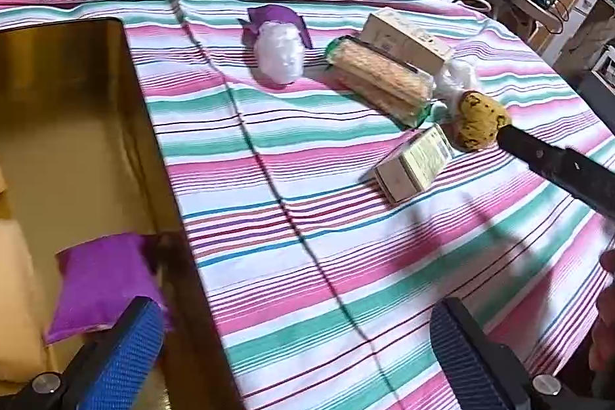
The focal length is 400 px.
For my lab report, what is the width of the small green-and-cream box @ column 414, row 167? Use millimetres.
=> 35
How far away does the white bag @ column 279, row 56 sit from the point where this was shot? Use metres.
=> 0.321
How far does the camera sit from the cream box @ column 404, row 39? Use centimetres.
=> 40.2
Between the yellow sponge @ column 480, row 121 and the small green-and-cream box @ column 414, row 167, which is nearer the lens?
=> small green-and-cream box
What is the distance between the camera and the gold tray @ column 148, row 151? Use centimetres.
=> 19.9
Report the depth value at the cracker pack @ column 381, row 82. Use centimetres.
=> 34.9
